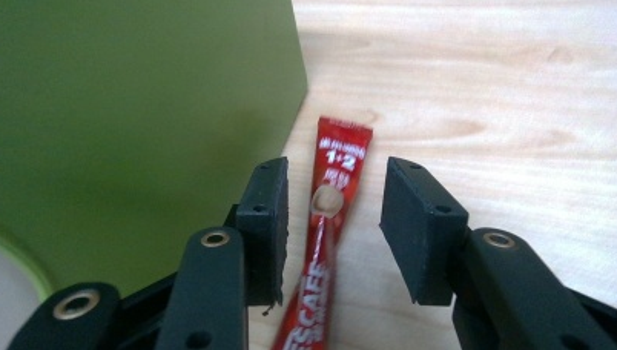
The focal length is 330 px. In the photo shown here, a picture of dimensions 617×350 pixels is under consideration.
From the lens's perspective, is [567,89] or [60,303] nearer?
[60,303]

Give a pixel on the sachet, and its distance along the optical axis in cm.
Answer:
(339,152), 14.1 cm

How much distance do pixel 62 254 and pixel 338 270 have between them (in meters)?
0.094

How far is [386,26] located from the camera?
0.222 metres

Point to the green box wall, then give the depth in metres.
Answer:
[125,103], 0.077 metres

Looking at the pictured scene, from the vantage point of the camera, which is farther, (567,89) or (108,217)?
(567,89)

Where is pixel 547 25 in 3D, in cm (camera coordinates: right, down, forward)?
(14.1, -8.9, 19.7)

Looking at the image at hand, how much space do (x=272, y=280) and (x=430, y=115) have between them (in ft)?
0.431

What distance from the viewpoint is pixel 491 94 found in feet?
0.570

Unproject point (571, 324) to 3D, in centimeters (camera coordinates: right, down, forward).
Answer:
(3.7, 2.1, 4.7)

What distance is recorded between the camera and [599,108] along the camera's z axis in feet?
0.519

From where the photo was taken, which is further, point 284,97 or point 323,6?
point 323,6

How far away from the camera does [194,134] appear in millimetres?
102

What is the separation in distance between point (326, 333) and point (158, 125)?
0.240ft

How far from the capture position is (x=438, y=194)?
0.078 metres

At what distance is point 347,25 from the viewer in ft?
0.754

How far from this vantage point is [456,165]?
15.3 centimetres

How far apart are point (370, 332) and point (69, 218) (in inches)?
3.94

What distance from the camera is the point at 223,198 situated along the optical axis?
0.119 meters
